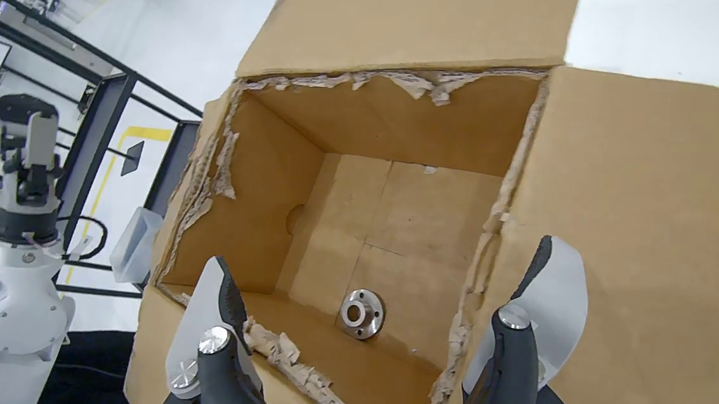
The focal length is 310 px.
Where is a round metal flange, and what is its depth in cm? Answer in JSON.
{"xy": [362, 307], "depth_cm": 33.3}
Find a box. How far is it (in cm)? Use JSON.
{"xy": [398, 138], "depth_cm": 30.3}
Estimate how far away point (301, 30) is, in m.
0.276
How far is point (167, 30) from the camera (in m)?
2.707
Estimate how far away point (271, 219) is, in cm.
38.1
